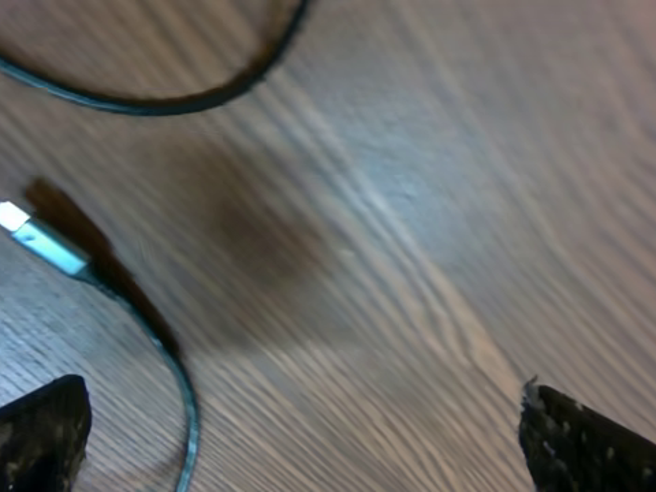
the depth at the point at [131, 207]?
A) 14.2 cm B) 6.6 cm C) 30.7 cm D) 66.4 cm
A)
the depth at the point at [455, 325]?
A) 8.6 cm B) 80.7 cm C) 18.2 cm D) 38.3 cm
C)
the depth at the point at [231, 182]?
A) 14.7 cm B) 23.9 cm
A)
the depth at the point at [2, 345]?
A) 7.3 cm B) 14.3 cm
B)
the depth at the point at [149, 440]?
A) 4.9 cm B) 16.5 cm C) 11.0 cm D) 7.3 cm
B)
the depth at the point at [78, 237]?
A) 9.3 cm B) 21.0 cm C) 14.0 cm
C)
